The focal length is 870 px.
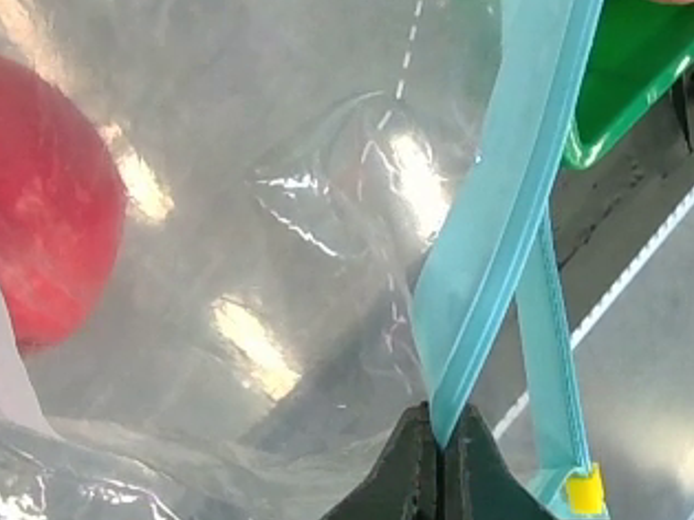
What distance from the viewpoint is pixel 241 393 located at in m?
0.351

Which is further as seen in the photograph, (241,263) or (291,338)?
(291,338)

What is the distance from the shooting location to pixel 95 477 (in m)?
0.318

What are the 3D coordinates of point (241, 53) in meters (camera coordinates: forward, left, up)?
(0.307, 0.035, 0.070)

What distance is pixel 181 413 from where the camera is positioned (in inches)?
13.19

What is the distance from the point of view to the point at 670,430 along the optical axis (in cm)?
65.8

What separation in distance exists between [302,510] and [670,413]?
0.378 m

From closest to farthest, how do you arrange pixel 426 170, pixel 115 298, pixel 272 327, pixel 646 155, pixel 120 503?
pixel 115 298 < pixel 120 503 < pixel 272 327 < pixel 426 170 < pixel 646 155

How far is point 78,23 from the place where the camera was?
268 millimetres

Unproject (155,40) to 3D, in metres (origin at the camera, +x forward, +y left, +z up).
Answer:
(0.285, 0.059, 0.069)

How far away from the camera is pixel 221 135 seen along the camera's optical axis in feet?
1.021

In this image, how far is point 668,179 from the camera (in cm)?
53.2

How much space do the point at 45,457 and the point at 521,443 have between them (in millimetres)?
284

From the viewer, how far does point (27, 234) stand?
21.9 cm

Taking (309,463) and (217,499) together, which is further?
(309,463)

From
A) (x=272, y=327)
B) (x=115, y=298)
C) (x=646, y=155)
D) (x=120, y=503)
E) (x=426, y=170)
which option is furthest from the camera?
(x=646, y=155)

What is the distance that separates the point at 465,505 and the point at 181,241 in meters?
0.230

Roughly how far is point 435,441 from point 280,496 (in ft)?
0.871

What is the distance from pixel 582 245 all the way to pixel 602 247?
0.023 m

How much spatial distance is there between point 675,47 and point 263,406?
246mm

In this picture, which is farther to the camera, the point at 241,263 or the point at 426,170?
the point at 426,170

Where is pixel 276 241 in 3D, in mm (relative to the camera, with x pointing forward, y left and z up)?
(341, 26, 7)

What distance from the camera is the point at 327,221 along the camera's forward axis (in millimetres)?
356
